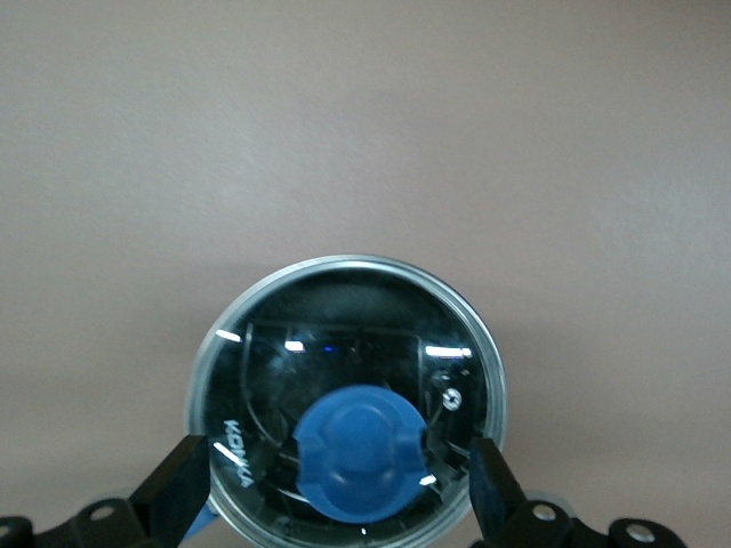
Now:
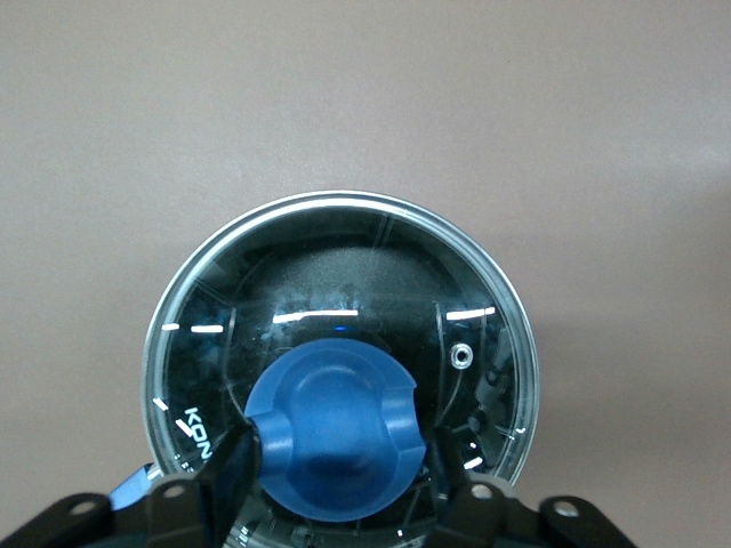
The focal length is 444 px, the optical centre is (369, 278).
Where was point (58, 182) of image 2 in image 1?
[110, 195]
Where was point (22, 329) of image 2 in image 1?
[61, 322]
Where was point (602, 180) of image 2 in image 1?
[577, 249]
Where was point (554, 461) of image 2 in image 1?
hidden
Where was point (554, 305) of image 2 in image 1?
[526, 348]
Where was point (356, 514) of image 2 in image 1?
[369, 518]
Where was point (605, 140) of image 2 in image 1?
[584, 217]
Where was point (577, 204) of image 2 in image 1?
[555, 267]
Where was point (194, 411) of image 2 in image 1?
[233, 424]
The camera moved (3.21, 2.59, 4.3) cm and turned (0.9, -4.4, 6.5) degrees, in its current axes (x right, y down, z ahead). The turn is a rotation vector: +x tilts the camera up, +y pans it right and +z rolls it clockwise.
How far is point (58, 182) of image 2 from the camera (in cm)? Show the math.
Match in image 1: (110, 195)
Lens distortion: small
Corrected for the turn = (110, 195) rotated by (-0.9, 4.4, -6.5) degrees = (147, 232)
Shift in x = 147 - 58 = 89 px
Pixels from centre = 147 - 369 = -222 px
Depth = (focal length * move right - pixels from centre * move ahead) / shift = (444 * 3.21 - (-222) * 4.3) / 89 = (1425.24 - (-954.6)) / 89 = 2379.84 / 89 = 26.7 cm
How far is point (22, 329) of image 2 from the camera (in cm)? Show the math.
Match in image 1: (61, 322)
Lens distortion: small
Corrected for the turn = (61, 322) rotated by (-0.9, 4.4, -6.5) degrees = (115, 358)
Shift in x = 115 - 22 = 93 px
Pixels from centre = 115 - 369 = -254 px
Depth = (focal length * move right - pixels from centre * move ahead) / shift = (444 * 3.21 - (-254) * 4.3) / 93 = (1425.24 - (-1092.2)) / 93 = 2517.44 / 93 = 27.1 cm
